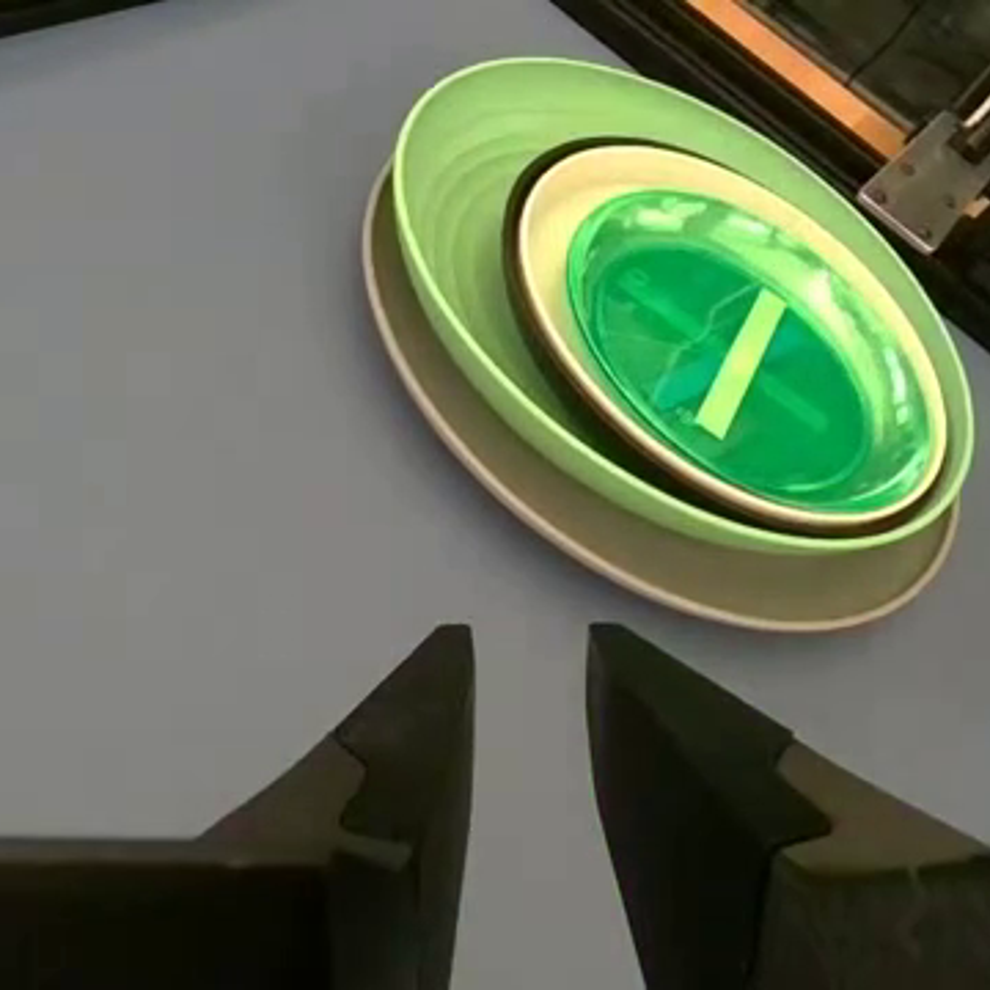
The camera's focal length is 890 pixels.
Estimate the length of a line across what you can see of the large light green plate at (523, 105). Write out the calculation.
Physical span ~ 24.4 cm
Edges: (409, 118), (947, 510)
Span in the image = sqrt((947 - 409)**2 + (510 - 118)**2) = 666 px
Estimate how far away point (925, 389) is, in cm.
36.0
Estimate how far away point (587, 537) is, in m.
0.286
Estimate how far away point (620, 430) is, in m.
0.290
